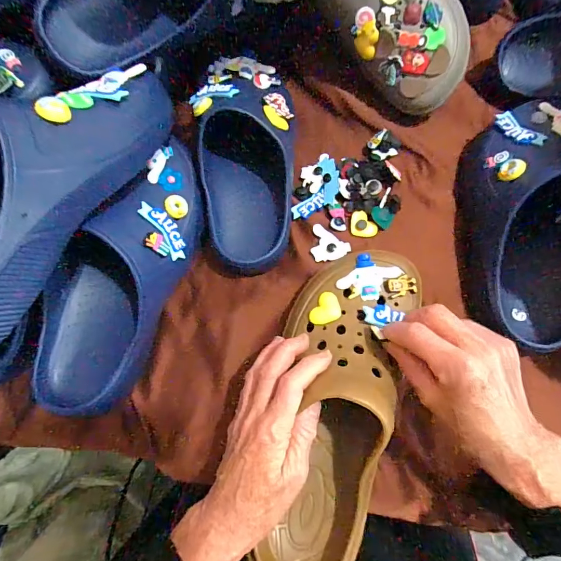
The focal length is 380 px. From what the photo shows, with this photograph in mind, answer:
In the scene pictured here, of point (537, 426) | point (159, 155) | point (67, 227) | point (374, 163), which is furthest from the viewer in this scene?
point (374, 163)

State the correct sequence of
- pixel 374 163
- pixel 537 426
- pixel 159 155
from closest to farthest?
pixel 537 426 < pixel 159 155 < pixel 374 163

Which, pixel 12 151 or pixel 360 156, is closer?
pixel 12 151

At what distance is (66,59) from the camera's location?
37.2 centimetres

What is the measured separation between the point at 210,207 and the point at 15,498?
748 mm

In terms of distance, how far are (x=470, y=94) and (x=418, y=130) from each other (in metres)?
0.082

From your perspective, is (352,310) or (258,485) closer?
(258,485)

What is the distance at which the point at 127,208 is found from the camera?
36.4cm

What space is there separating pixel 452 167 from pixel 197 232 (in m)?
0.308

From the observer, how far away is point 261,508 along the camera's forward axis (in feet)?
0.906

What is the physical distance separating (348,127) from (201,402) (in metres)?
0.371

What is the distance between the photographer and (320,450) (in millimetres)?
351

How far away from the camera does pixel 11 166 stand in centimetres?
27.4

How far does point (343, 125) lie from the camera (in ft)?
1.599

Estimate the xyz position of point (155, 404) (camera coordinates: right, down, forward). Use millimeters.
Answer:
(-124, 124, 382)

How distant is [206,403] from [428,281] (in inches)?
10.33

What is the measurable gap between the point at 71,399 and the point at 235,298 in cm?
18.7

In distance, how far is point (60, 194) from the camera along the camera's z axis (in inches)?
11.94

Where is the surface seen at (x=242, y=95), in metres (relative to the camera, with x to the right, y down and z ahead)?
(-0.041, -0.200, 0.415)

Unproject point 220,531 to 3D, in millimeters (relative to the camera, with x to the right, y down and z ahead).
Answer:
(-42, 177, 272)

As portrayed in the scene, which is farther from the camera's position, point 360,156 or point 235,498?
point 360,156

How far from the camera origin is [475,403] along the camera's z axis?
0.254 m

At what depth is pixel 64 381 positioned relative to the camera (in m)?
0.372
